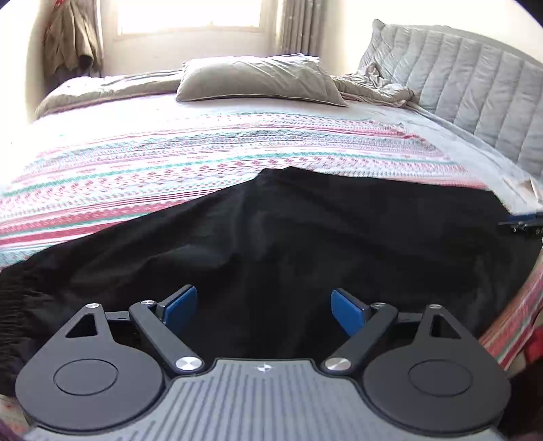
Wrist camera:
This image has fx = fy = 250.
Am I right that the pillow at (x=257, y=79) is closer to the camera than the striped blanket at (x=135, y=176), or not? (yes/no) no
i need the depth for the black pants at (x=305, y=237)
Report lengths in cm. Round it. 23
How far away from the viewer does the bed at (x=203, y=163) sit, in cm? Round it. 38
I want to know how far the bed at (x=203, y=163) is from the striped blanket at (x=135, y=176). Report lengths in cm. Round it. 11
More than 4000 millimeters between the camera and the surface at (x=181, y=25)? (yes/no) no
